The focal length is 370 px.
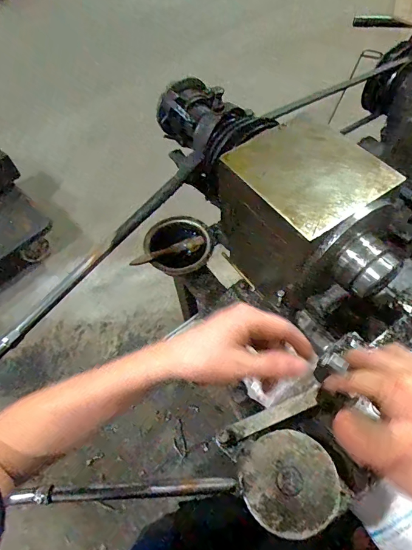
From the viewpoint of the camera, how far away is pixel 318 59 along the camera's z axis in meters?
0.945

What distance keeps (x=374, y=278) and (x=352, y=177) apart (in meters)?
0.121

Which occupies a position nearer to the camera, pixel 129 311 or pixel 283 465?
pixel 283 465

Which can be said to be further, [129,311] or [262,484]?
[129,311]

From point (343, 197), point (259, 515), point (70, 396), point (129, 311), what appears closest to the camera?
point (70, 396)

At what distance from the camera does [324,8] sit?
0.880m

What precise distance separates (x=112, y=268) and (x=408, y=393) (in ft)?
4.910

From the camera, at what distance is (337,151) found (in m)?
0.455

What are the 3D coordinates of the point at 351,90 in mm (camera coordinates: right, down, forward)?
(313, -396, 794)

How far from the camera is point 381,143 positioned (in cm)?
69.1

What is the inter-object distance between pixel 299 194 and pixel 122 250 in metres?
1.261

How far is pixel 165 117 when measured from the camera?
655mm

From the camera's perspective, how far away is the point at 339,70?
0.962m

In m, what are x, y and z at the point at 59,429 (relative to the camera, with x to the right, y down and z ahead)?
(-0.132, 0.139, 0.332)

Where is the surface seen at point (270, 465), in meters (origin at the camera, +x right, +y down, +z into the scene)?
(0.069, 0.206, 0.400)

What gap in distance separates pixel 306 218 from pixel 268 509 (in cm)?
30.8

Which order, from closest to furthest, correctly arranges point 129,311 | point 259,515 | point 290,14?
point 259,515 → point 290,14 → point 129,311

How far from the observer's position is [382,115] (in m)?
0.710

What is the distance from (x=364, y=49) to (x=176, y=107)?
2.056 feet

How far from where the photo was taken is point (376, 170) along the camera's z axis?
44.0cm

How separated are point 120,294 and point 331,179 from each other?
132.0 centimetres

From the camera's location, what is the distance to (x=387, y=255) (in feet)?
1.438

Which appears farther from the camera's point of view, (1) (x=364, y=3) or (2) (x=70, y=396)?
(1) (x=364, y=3)
